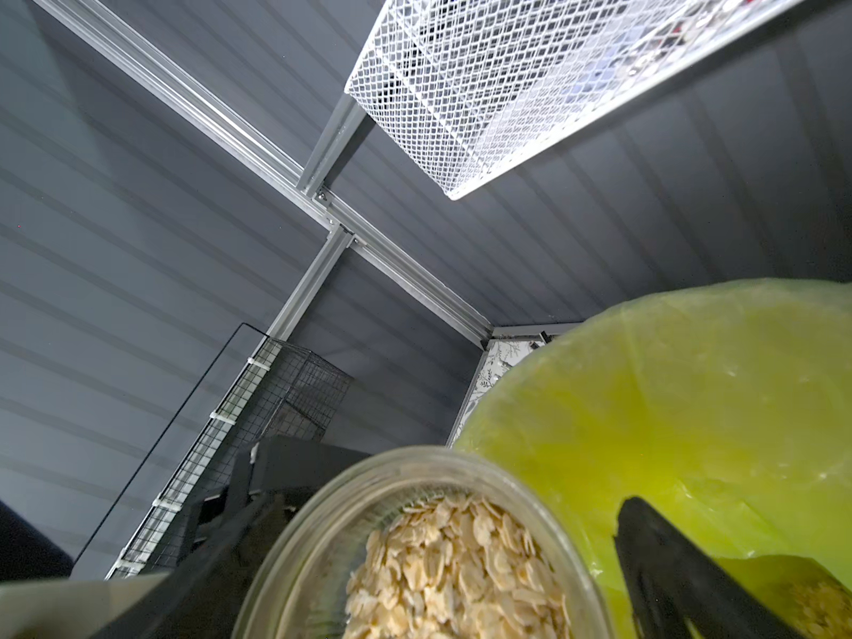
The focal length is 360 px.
How far do you have to raise or lower the gripper, in its own frame, to point straight at the oatmeal near column 457, row 565 in inches?
0.5 inches down
